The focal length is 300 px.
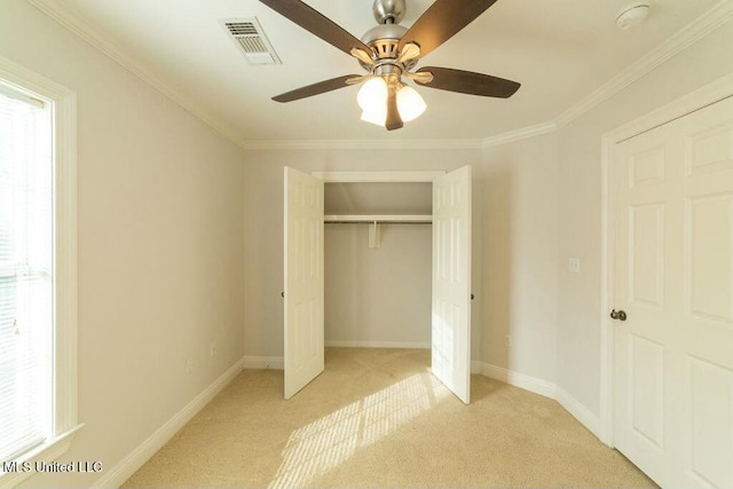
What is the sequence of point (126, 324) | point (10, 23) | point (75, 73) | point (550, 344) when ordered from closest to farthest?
point (10, 23) → point (75, 73) → point (126, 324) → point (550, 344)

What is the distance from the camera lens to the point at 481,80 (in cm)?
132

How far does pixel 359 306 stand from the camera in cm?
362

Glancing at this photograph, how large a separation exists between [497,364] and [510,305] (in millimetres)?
612

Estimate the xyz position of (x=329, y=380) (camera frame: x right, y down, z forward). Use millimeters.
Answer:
(-353, 1293, 2816)

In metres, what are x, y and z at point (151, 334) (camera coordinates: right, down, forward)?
(-1.36, 0.57, 1.88)

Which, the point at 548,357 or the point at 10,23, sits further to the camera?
the point at 548,357

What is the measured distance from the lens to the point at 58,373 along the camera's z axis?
134 cm

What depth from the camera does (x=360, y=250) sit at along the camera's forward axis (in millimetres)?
3594

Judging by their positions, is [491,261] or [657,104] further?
[491,261]

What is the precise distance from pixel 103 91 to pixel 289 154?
5.41ft

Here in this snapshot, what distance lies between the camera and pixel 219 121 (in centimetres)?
258

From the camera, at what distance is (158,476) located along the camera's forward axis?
1.70m

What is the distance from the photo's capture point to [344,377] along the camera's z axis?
2883 millimetres

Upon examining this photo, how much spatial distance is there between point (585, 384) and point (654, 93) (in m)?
1.95

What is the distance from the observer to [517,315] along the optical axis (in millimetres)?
2756

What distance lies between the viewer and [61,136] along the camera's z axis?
4.38 feet

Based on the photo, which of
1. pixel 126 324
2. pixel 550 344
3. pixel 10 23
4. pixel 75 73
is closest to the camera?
pixel 10 23

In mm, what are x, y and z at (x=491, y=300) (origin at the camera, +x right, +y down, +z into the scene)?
(1231, 551, 2916)

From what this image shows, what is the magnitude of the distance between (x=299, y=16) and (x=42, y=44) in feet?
3.99

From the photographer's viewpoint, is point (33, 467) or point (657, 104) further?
point (657, 104)

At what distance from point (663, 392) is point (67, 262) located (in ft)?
10.2

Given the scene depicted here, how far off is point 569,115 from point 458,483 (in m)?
2.66
